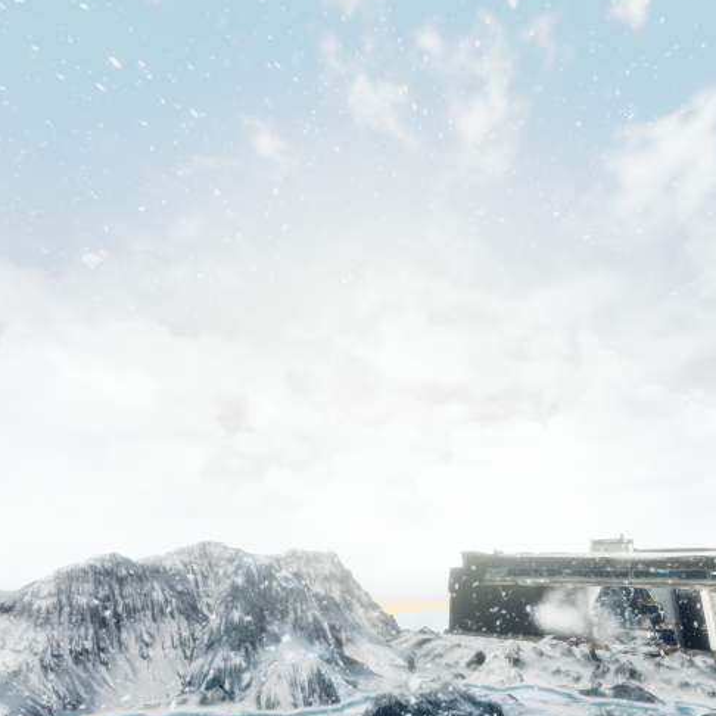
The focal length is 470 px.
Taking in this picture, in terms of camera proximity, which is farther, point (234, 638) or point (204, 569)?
point (204, 569)

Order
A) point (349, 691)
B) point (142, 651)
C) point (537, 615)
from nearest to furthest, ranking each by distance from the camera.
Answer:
point (349, 691) → point (142, 651) → point (537, 615)

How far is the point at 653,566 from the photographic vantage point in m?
23.7

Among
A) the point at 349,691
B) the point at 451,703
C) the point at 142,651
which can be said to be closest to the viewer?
the point at 451,703

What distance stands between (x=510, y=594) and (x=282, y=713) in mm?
16038

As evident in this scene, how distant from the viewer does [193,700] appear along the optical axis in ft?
53.6

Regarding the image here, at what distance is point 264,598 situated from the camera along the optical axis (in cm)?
2268

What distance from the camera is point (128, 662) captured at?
60.1 feet

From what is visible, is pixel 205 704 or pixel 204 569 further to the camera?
pixel 204 569

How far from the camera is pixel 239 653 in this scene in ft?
61.7

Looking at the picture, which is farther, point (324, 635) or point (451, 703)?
point (324, 635)

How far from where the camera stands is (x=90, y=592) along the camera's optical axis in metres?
19.7

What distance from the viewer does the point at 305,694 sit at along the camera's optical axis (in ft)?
52.4

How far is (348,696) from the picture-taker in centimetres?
1677

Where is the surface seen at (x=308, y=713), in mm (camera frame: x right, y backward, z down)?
(-1674, -15420, 12677)

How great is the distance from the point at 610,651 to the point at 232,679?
17661 millimetres

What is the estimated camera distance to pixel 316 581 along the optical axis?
2711 cm

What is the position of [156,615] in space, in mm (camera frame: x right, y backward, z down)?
(-8869, -20788, 11847)

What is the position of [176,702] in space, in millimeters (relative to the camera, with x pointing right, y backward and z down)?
(-6421, -16213, 12546)

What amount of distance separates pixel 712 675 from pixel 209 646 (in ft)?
68.4

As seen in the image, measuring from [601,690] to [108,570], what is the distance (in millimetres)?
21340

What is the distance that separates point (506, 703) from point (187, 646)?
13.6 metres

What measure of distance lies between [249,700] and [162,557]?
1106 cm
